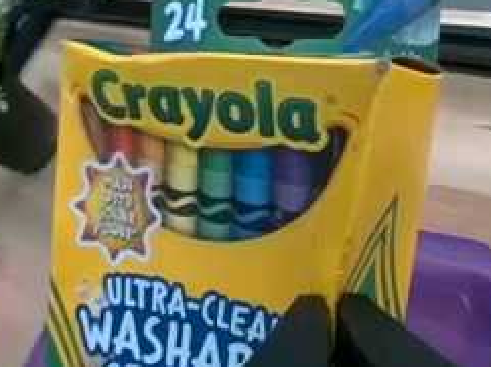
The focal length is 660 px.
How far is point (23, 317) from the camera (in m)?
0.511
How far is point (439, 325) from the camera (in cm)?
32.0
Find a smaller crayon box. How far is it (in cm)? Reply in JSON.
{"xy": [242, 171], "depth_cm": 11.8}
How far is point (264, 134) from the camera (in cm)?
11.5
